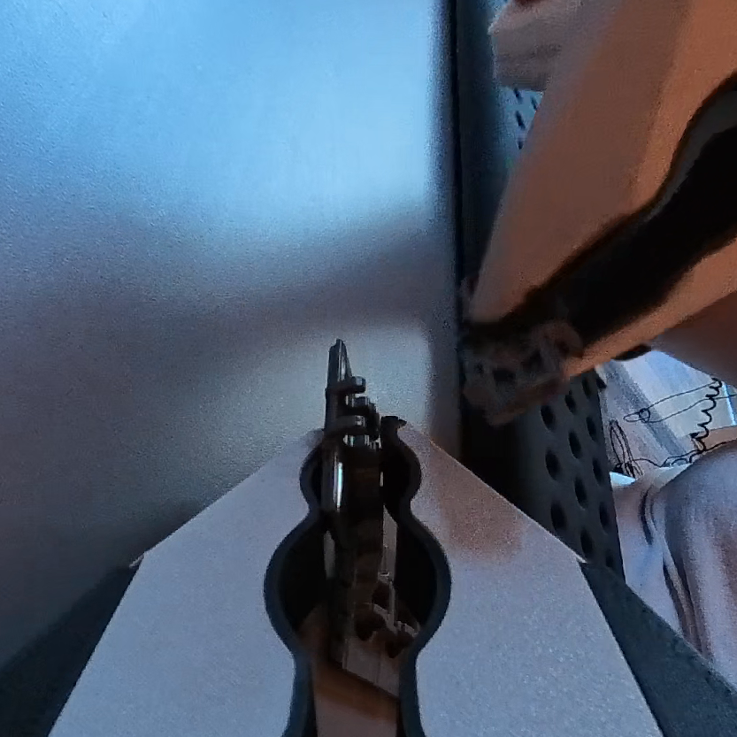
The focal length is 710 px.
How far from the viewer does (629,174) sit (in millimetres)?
101

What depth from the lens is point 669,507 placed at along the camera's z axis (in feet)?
1.229

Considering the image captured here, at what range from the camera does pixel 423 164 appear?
311mm

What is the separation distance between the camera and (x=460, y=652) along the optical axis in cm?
7.7

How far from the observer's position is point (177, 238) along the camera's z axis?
6.64 inches

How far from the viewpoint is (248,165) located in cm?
20.5

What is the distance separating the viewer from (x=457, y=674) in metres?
0.074
